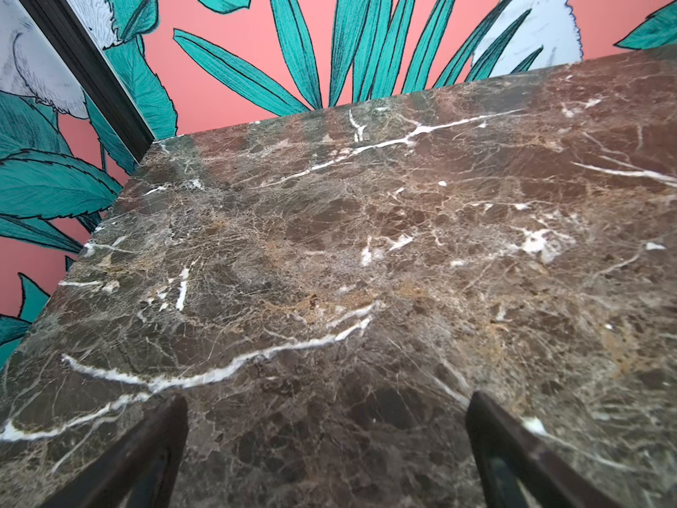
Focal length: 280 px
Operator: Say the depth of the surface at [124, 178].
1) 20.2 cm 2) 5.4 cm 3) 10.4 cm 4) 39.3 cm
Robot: 4)
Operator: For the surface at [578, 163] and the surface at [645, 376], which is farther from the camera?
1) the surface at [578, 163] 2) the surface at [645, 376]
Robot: 1)
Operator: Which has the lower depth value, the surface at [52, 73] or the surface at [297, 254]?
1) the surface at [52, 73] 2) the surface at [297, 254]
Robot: 2)
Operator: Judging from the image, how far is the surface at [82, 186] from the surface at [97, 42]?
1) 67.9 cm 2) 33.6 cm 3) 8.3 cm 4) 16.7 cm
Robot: 4)
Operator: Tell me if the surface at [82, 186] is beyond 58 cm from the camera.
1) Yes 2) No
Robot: 2)
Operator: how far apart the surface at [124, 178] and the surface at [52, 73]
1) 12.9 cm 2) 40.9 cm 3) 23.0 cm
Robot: 1)
